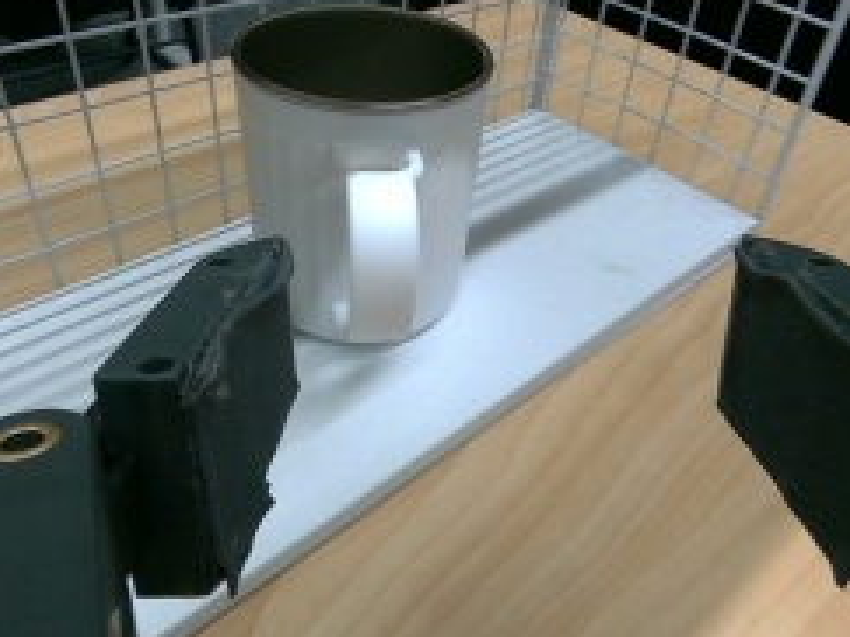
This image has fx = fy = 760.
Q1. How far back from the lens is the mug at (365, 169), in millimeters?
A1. Estimated at 220 mm.

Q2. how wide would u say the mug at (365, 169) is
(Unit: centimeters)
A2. About 7.7 cm.

